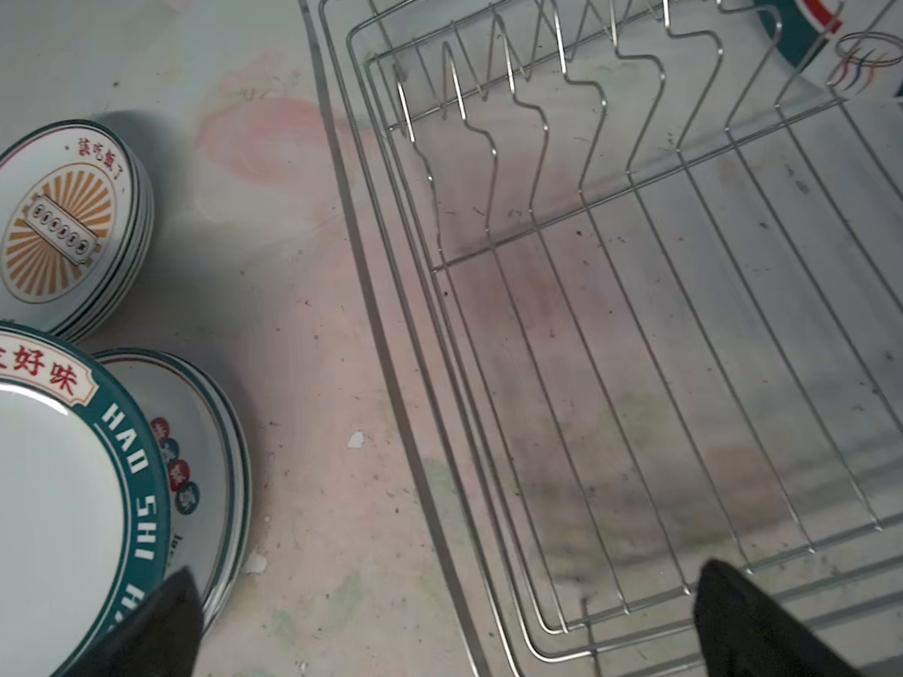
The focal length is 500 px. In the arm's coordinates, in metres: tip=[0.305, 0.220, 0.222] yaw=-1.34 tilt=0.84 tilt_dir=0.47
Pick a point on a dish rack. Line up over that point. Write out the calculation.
Dish rack: pixel (761, 319)
Where the gripper would land: (529, 529)
Offset right in the image ≈ 0.139 m
Offset up in the image ≈ 0.106 m
Image right, in the arm's axes = (cos(yaw), sin(yaw)) = (cos(-1.34), sin(-1.34)) = (0.229, -0.973)
Image up, in the arm's axes = (-sin(yaw), cos(yaw)) = (0.973, 0.229)
Move = offset right × image right + offset up × image up = 0.139 × (0.229, -0.973) + 0.106 × (0.973, 0.229) = (0.135, -0.111) m
New position = tip + move = (0.305, 0.220) + (0.135, -0.111) = (0.440, 0.109) m
Length of the move = √(0.135² + (-0.111)²) = 0.175 m
Lined up before the move (within 0.02 m)? 0.175 ≥ 0.02, so no
